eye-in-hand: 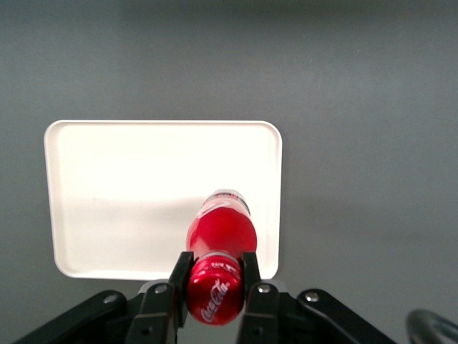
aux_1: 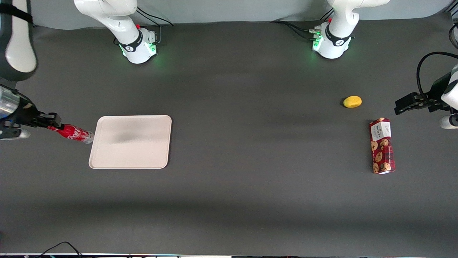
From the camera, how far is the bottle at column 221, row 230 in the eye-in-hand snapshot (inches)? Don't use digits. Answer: six inches
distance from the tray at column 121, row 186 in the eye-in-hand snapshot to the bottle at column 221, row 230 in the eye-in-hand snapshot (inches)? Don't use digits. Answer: thirteen inches
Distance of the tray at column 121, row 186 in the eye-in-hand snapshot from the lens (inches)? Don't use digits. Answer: seventeen inches
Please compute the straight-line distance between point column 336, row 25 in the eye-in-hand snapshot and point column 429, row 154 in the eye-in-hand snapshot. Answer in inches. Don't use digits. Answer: nine inches
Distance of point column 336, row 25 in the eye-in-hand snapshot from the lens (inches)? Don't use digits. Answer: sixteen inches
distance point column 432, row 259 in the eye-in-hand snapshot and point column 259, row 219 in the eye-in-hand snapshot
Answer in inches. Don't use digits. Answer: eleven inches
